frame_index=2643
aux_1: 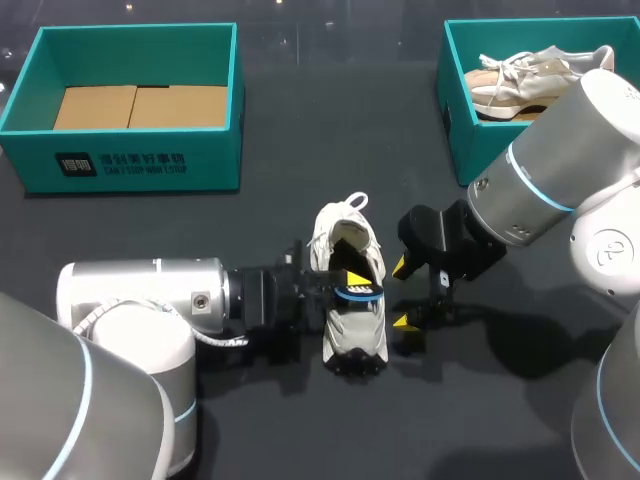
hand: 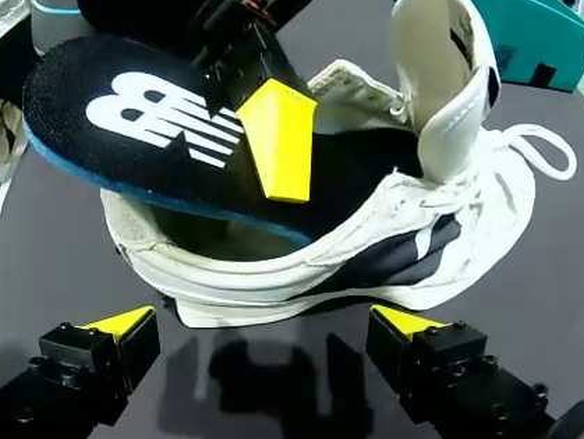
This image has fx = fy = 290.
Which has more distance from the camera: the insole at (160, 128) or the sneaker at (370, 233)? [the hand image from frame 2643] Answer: the sneaker
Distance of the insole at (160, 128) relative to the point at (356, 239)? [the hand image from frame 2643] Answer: 2.9in
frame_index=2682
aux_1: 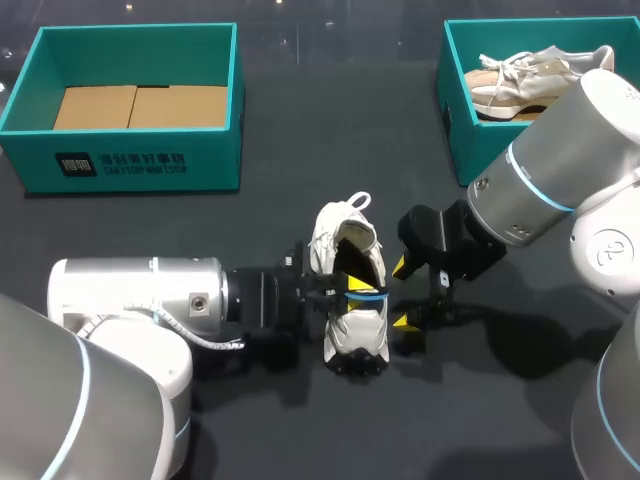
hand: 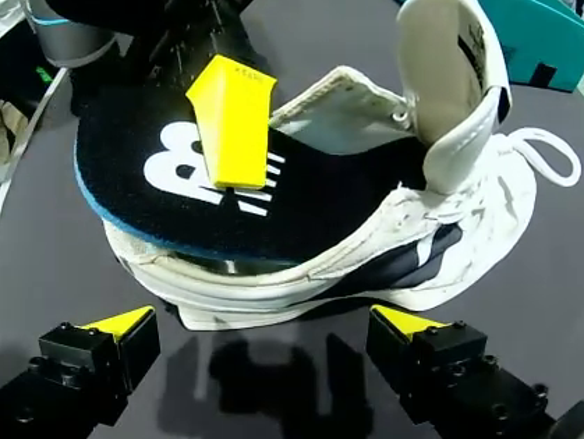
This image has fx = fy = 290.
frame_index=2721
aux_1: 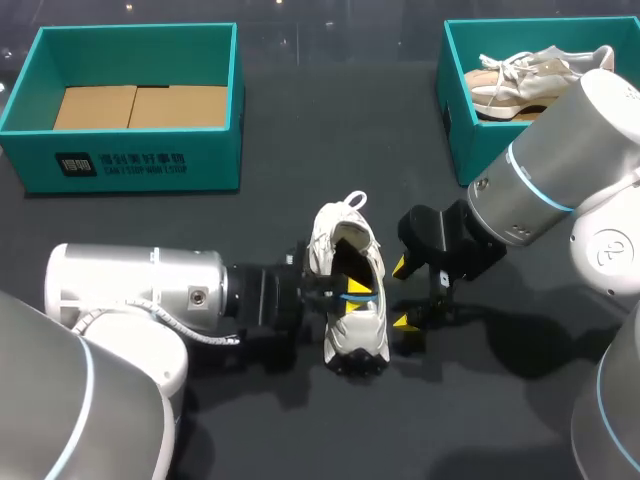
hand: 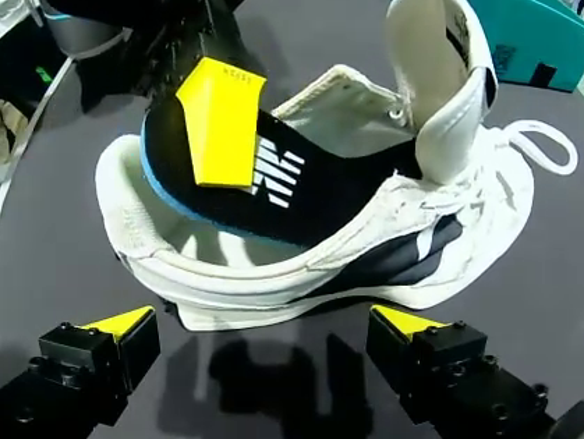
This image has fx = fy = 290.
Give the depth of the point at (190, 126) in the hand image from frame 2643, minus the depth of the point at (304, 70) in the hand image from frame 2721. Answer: -8.6in
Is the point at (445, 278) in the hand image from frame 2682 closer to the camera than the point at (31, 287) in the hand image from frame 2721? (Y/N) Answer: Y
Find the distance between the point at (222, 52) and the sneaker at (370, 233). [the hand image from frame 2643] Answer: 4.0in
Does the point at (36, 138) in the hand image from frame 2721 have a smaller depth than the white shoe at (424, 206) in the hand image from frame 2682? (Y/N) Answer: N
